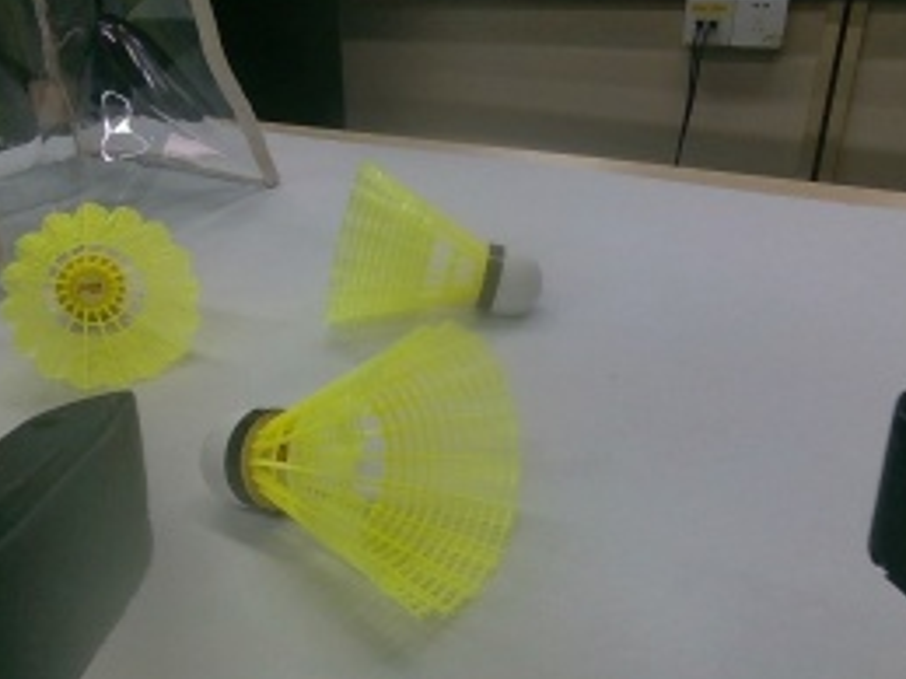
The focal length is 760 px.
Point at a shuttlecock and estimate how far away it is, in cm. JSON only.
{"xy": [418, 484], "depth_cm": 19.7}
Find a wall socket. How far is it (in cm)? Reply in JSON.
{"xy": [746, 19], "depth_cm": 133.9}
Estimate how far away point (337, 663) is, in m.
0.164
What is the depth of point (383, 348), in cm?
28.5
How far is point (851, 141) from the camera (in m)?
1.367
